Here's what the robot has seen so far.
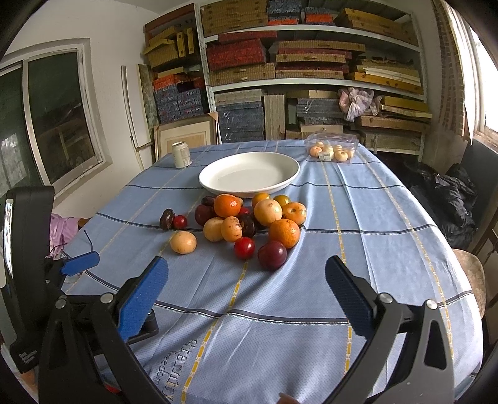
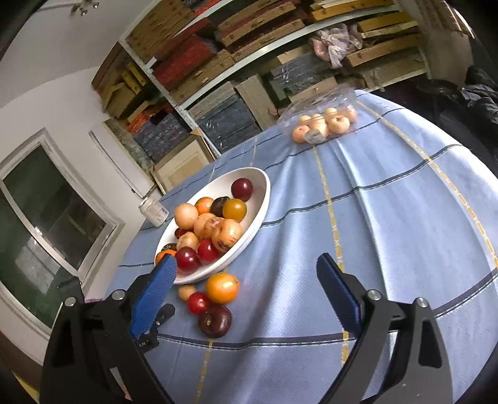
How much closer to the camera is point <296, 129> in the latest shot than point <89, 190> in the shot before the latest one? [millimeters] 664
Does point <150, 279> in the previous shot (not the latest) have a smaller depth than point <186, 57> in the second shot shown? Yes.
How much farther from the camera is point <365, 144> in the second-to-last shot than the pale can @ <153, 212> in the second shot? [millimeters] 693
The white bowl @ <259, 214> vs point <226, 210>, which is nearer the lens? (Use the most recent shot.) white bowl @ <259, 214>
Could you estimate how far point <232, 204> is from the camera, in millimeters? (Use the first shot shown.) 314
